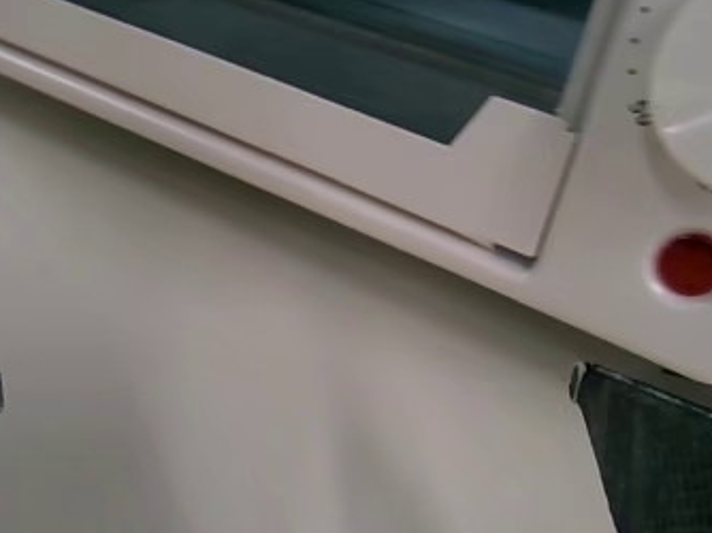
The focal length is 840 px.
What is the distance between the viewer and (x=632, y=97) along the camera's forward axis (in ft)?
0.570

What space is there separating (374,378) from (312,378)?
0.015 m

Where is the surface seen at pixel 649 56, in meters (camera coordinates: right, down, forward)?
(0.055, -0.039, 0.170)

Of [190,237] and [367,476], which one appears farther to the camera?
[190,237]

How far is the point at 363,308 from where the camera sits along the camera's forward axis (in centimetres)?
23.3

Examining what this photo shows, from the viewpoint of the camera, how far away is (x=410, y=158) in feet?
0.664

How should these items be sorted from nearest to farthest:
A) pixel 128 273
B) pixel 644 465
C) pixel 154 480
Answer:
pixel 644 465 < pixel 154 480 < pixel 128 273

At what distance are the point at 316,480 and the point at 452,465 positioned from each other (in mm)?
31

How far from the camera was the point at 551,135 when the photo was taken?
0.188m

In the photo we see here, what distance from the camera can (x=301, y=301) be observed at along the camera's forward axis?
232 millimetres

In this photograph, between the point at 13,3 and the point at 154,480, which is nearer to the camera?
the point at 154,480

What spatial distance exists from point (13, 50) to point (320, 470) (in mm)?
168

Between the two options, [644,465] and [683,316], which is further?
[683,316]

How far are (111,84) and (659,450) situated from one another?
197 millimetres

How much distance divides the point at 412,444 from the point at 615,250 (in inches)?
2.38

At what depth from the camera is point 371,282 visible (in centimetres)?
24.2

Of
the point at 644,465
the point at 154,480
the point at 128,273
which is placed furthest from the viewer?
the point at 128,273

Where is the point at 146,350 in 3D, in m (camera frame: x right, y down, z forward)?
(-0.053, 0.021, 0.206)

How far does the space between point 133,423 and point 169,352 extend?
28 millimetres

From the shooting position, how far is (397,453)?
18.6 cm

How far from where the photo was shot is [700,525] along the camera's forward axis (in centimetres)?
7.9

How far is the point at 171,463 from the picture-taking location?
0.174 metres

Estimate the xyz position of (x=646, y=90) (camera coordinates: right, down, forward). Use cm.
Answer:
(5.5, -3.3, 17.1)
